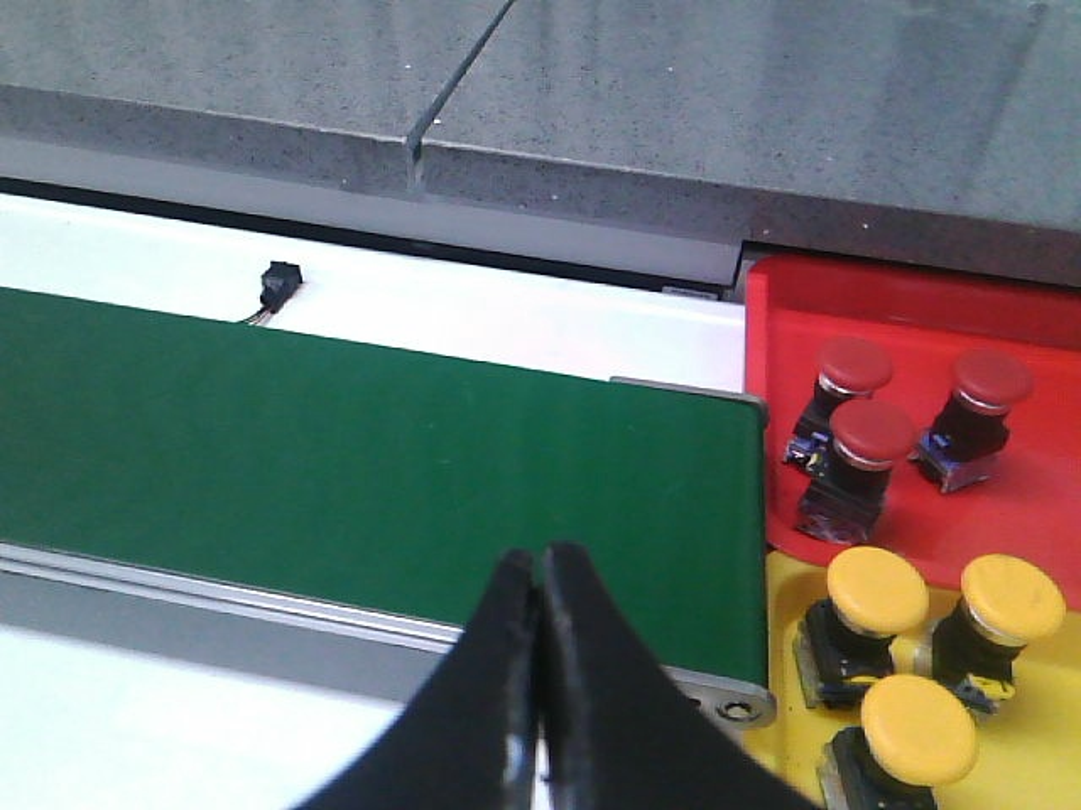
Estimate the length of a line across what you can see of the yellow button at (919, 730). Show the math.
Physical size ≈ 3.7 cm
Edges: (863, 730), (975, 730)
Apparent size = 975 - 863 = 112 px
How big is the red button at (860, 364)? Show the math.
Physical size ≈ 3.5 cm
Edges: (820, 364), (890, 364)
Apparent size = 890 - 820 = 70 px
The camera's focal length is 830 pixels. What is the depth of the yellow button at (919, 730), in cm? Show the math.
Depth = focal length · physical size / apparent size = 830 · 3.7 / 112 = 27.4 cm
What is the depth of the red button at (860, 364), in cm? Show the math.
Depth = focal length · physical size / apparent size = 830 · 3.5 / 70 = 41.5 cm
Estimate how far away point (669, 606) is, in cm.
32.5
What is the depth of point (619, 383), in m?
0.42
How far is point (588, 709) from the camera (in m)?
0.07
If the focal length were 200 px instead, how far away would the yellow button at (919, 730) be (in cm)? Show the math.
Depth = focal length · physical size / apparent size = 200 · 3.7 / 112 = 6.6 cm
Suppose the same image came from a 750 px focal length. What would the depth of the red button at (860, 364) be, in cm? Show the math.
Depth = focal length · physical size / apparent size = 750 · 3.5 / 70 = 37.5 cm
